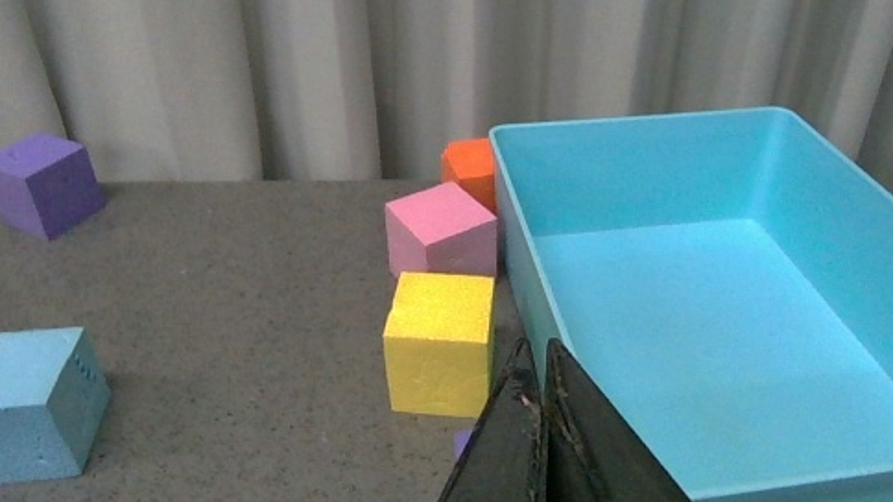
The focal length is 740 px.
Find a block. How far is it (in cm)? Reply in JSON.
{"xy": [24, 401], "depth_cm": 37.6}
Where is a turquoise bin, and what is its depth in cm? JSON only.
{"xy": [829, 377], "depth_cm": 46.2}
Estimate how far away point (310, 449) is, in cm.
42.2
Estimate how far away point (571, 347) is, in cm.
36.1
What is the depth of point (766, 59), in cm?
62.8
